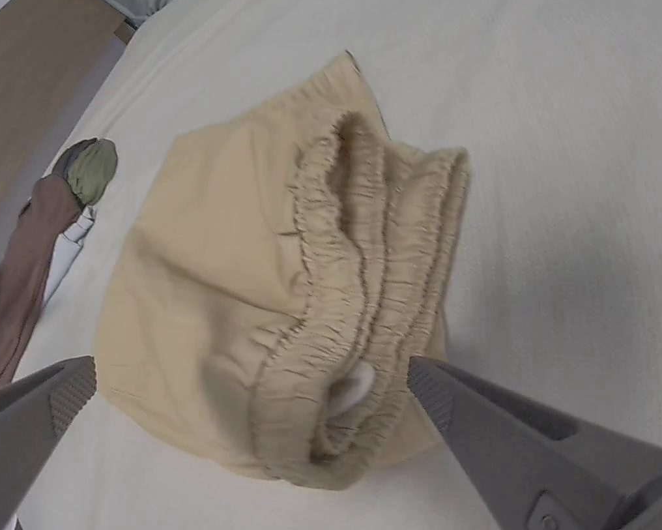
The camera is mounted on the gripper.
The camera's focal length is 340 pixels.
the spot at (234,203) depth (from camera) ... 21.5 cm.
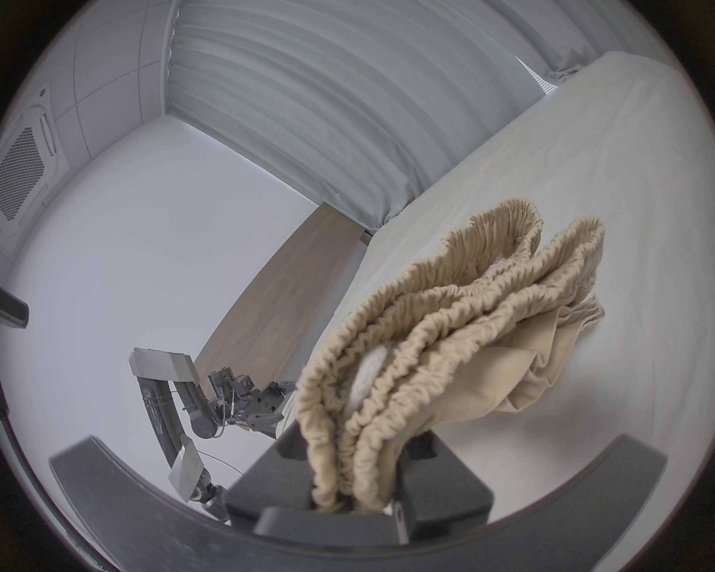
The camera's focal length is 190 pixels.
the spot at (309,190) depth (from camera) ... 134.4 cm.
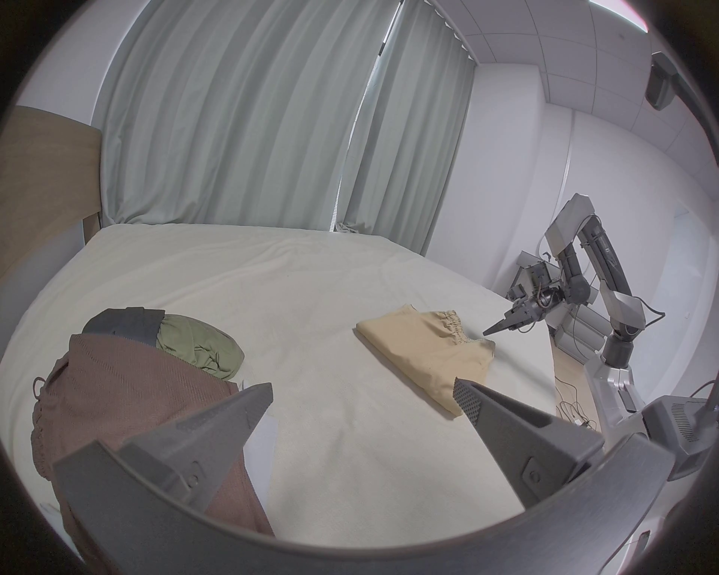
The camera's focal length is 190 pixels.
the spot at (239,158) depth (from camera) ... 81.3 cm.
